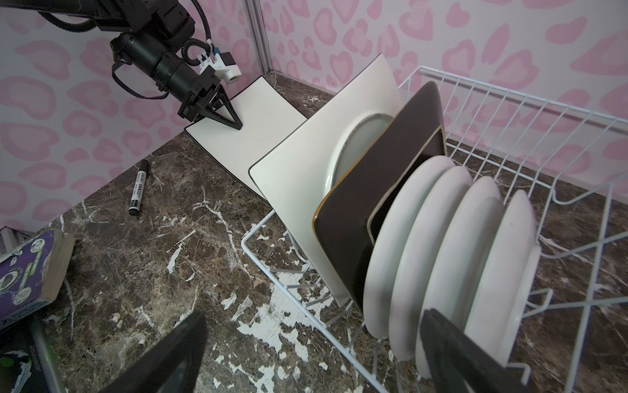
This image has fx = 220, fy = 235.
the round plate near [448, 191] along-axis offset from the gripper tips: 10.5 cm
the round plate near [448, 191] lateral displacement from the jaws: 11.7 cm right
